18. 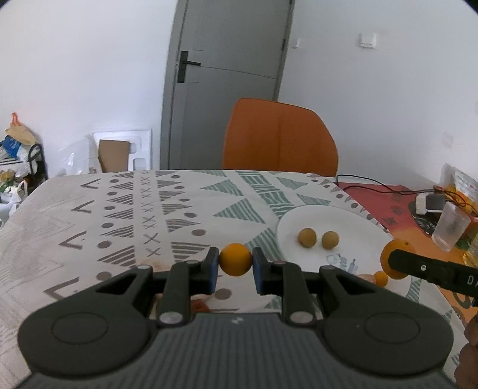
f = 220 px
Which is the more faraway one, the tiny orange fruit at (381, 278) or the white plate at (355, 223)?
white plate

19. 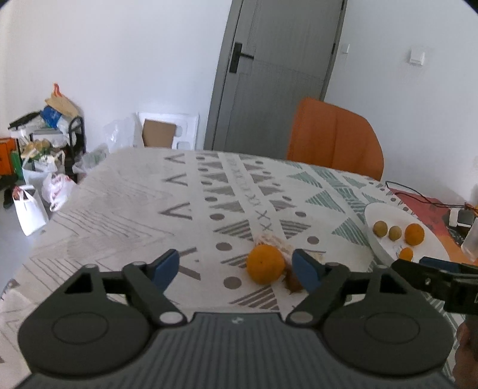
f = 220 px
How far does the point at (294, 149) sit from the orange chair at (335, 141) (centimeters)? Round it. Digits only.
24

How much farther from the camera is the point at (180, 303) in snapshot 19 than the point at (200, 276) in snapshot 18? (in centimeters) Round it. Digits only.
8

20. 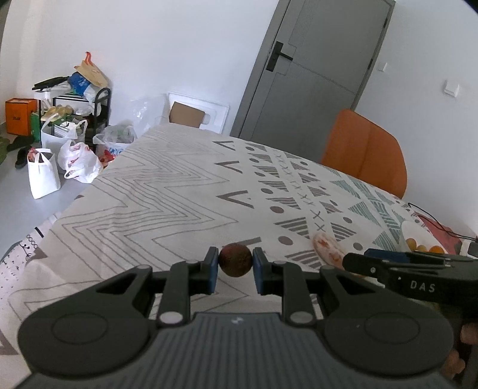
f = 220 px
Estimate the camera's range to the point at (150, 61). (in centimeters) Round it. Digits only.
127

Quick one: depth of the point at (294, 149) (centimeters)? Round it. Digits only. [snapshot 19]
68

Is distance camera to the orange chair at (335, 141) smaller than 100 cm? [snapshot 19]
yes

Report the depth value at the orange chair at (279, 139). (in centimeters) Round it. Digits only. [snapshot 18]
79

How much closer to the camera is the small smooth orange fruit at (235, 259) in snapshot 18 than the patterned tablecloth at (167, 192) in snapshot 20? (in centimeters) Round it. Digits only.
11

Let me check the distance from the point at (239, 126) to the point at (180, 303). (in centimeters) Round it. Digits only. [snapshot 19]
159

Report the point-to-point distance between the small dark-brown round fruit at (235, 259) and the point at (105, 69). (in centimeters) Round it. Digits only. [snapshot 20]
180

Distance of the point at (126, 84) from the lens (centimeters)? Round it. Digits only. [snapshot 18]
124

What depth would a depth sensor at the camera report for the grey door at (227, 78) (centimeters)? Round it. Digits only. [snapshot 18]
145

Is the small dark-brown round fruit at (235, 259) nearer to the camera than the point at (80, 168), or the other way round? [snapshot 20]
small dark-brown round fruit at (235, 259)

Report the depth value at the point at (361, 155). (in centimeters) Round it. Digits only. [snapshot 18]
96

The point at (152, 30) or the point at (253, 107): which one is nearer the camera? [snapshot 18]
point at (253, 107)

